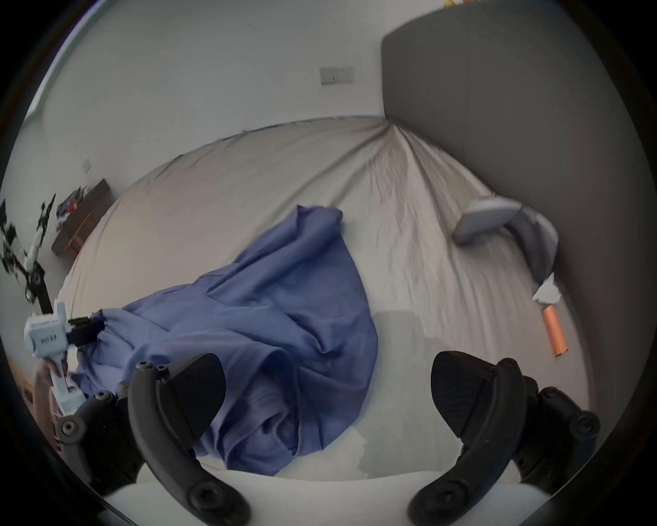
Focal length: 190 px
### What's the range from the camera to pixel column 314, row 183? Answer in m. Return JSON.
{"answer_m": 0.354}

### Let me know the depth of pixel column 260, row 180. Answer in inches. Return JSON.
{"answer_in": 15.8}

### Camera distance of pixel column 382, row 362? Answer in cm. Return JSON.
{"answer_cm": 16.1}

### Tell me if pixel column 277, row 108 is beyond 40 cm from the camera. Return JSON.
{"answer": true}

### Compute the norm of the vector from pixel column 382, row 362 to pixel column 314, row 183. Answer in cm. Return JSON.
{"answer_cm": 32.2}

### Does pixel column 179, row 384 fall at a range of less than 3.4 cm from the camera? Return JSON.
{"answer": false}

